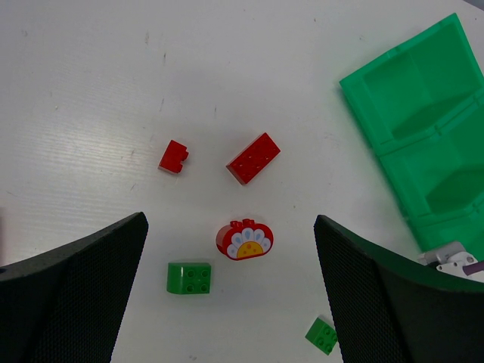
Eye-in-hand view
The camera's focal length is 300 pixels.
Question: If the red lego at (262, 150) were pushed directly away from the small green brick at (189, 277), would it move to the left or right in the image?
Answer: right

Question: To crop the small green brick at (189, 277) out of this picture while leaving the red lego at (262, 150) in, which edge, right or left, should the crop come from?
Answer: left

